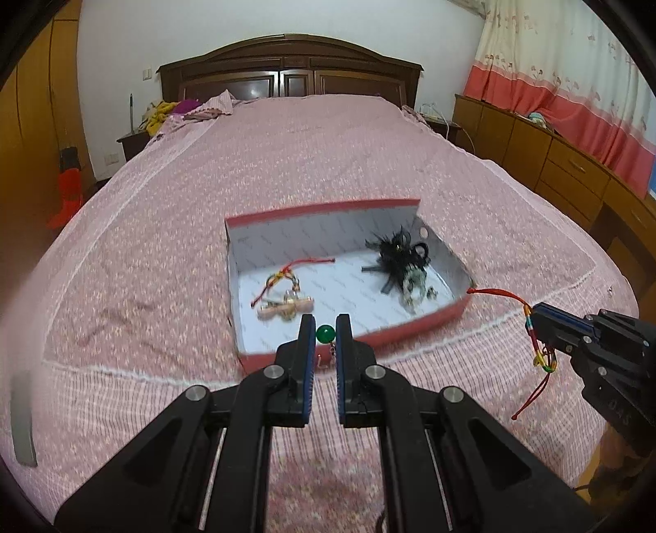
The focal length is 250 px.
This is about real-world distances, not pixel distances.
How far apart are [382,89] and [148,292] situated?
204.0cm

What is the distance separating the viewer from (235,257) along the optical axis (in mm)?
324

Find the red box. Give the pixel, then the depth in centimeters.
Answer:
(410, 332), 25.6 centimeters

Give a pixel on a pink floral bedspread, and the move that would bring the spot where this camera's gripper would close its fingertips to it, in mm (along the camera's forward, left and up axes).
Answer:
[308, 164], offset (502, 42, 294)

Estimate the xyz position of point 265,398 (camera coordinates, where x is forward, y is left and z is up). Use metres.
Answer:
(0.069, 0.018, -0.043)

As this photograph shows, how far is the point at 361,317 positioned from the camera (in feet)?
0.947

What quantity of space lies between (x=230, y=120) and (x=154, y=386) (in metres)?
1.294

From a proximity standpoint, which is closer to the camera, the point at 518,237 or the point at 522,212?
the point at 518,237

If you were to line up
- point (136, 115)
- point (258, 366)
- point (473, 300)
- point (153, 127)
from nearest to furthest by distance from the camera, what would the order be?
1. point (258, 366)
2. point (473, 300)
3. point (153, 127)
4. point (136, 115)

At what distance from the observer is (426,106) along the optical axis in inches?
68.17

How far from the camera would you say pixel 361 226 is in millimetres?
354

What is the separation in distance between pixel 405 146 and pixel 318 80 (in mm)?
1171

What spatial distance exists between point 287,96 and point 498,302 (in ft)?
5.955

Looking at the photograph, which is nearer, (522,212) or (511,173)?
(522,212)

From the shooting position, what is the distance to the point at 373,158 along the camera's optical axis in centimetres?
69.3

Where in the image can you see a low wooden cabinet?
(565, 172)

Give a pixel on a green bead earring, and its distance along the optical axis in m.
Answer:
[326, 334], 0.124 m

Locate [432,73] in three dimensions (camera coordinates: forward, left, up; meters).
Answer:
(1.647, -0.976, 1.702)

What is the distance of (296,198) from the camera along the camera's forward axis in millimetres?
485

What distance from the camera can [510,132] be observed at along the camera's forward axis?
1.359m

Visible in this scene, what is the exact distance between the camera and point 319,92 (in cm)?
153.9
